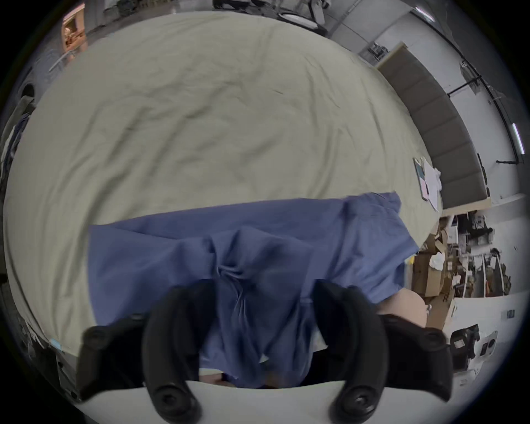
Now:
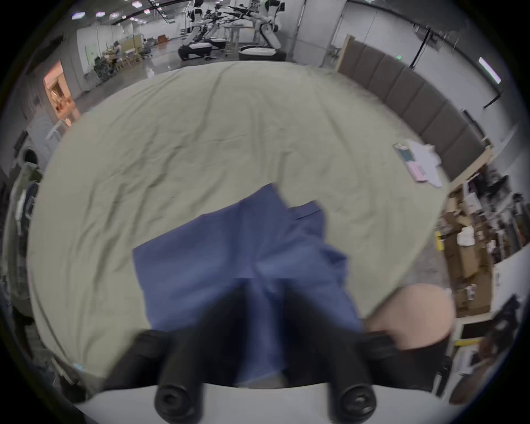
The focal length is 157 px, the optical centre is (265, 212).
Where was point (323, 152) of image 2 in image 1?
[367, 143]
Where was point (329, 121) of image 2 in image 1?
[372, 115]
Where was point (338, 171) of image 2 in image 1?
[376, 166]
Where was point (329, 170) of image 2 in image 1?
[370, 162]
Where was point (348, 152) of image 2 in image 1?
[384, 151]
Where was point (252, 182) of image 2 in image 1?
[311, 148]
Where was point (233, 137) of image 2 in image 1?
[291, 94]
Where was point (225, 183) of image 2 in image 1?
[284, 141]
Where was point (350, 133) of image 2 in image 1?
[386, 134]
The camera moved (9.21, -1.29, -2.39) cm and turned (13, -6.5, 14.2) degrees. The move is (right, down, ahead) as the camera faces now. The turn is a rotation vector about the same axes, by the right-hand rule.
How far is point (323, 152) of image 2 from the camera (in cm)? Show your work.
Match in image 1: (367, 143)
Lens distortion: too large to triangulate
Depth by eye: about 30.4 cm
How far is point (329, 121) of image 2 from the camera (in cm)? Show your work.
Match in image 1: (372, 115)
Lens distortion: too large to triangulate
Depth by eye: about 37.4 cm
